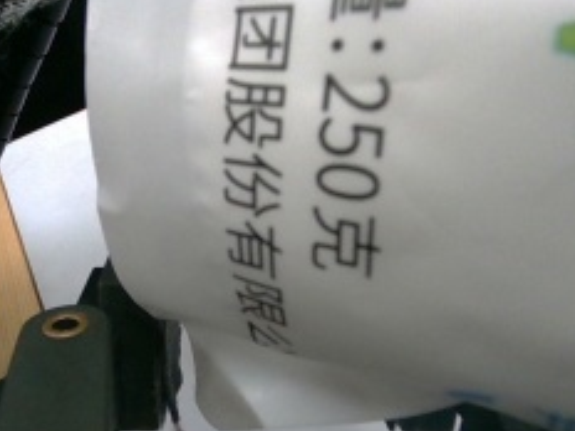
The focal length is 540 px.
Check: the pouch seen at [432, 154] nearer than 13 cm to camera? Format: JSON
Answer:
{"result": true}
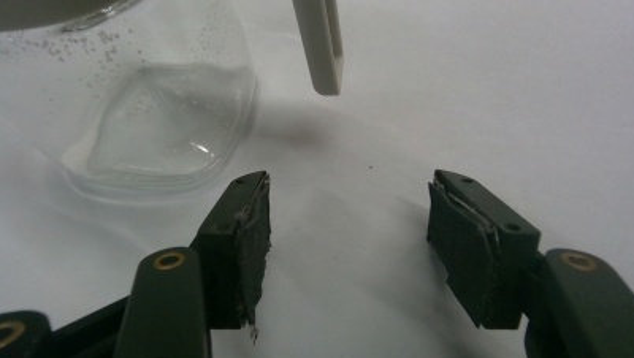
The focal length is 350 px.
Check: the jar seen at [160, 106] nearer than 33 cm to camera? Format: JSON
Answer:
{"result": true}
